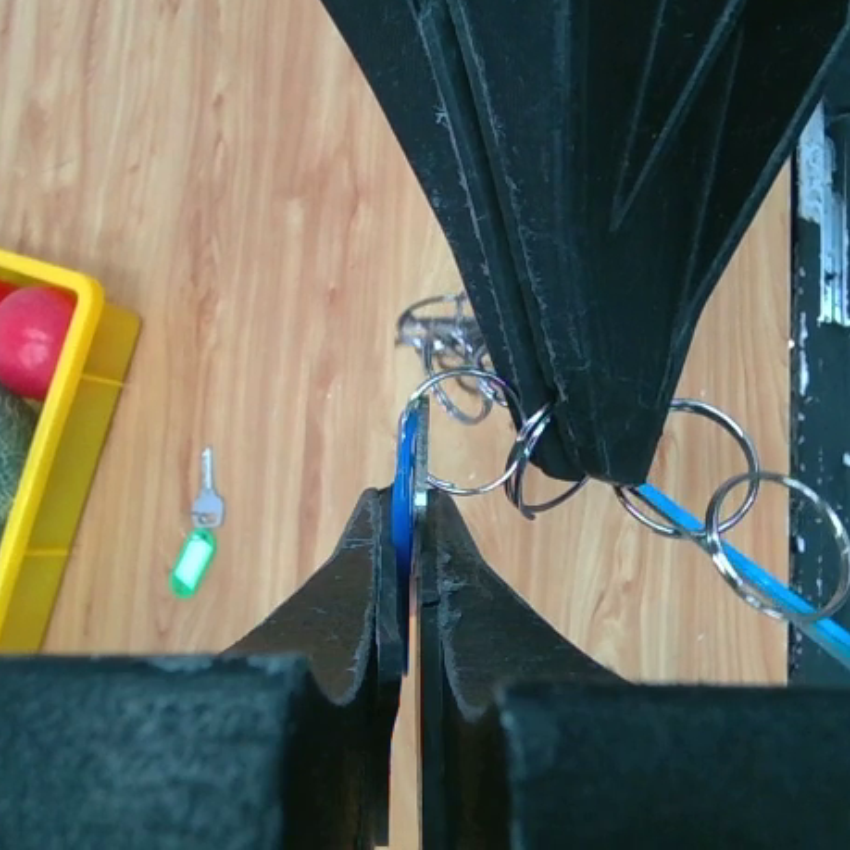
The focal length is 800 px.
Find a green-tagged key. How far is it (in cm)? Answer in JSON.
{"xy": [197, 552], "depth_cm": 51.5}
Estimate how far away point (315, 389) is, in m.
0.50
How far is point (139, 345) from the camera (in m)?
0.56
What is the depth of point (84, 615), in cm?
55.4
